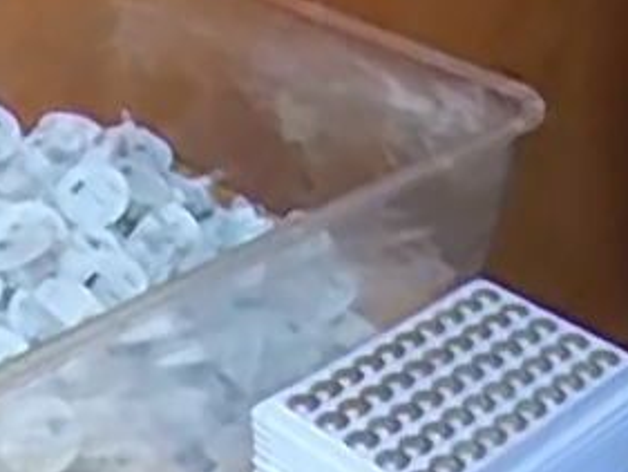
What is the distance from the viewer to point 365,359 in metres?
0.549

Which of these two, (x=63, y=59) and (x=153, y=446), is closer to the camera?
(x=153, y=446)

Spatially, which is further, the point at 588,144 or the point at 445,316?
the point at 588,144

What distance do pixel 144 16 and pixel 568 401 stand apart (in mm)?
334

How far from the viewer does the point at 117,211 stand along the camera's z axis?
657 millimetres

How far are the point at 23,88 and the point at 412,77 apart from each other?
23.9 centimetres

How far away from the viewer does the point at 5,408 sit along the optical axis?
1.821ft

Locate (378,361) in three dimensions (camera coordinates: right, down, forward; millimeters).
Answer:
(25, 48, 549)

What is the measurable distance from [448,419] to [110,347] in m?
0.144

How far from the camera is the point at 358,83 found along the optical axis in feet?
2.151

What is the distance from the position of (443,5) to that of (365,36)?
0.361m

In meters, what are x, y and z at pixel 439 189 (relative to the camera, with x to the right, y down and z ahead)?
(0.051, -0.019, 0.590)

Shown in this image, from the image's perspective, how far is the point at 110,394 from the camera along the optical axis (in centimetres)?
57.3

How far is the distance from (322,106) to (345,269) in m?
0.077

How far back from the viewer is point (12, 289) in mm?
616

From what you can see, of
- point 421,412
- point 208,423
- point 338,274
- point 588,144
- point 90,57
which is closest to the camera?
point 421,412

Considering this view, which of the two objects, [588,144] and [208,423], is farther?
[588,144]

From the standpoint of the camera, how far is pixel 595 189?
141.3 cm

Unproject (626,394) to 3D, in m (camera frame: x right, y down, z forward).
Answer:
(0.120, 0.061, 0.545)

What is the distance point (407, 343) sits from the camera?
21.95 inches

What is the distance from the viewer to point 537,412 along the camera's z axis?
52.1 centimetres

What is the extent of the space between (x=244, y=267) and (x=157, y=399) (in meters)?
0.100

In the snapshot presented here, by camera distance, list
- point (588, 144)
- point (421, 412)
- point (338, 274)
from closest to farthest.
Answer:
point (421, 412), point (338, 274), point (588, 144)
